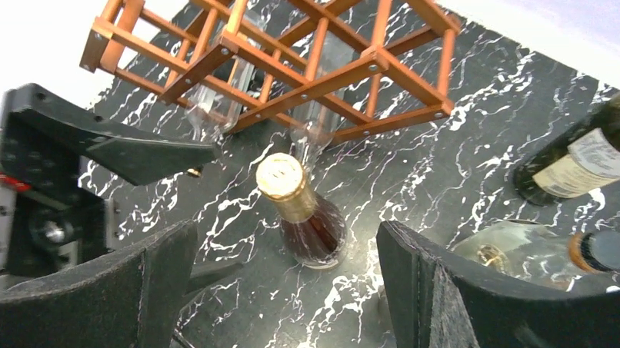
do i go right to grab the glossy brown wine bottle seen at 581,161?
Yes

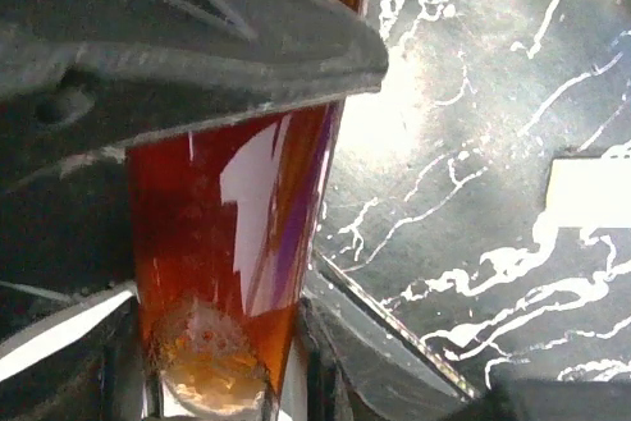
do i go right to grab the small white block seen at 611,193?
Yes

